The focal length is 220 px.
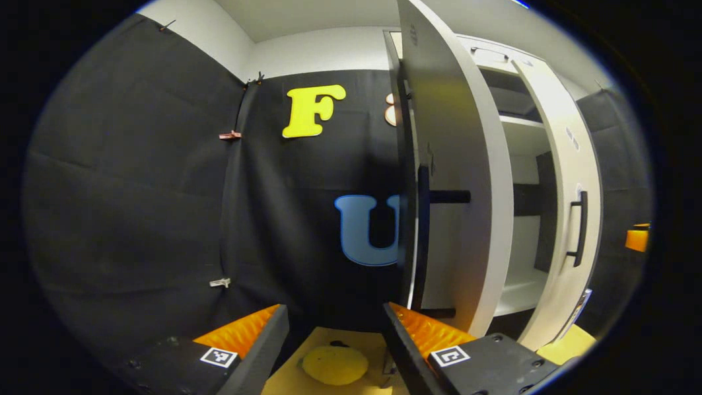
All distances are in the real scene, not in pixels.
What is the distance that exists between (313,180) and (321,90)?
1.786 feet

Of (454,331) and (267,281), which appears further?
(267,281)

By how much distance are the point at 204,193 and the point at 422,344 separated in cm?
87.7

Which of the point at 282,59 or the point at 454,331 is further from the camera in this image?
the point at 282,59

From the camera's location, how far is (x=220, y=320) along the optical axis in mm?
638

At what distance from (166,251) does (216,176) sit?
42.2 cm

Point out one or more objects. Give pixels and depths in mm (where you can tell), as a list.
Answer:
- pale ceiling (321,6)
- round yellow coaster (335,364): 444 mm

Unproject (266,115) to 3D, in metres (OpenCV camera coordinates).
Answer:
(-0.413, -0.471, 0.927)

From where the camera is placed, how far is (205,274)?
0.64 meters

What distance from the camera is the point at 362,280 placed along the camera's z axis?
0.85m

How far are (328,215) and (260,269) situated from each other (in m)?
0.42

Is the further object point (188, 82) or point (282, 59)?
point (282, 59)

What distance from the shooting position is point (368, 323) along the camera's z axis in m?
0.82

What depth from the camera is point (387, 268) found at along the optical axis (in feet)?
2.78

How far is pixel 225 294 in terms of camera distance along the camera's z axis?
2.378 feet

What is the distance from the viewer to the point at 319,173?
2.963 feet

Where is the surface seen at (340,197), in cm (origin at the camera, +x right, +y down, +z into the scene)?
(-4.4, 0.1, 89.3)

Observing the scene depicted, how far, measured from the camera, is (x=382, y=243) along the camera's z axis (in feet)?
2.83
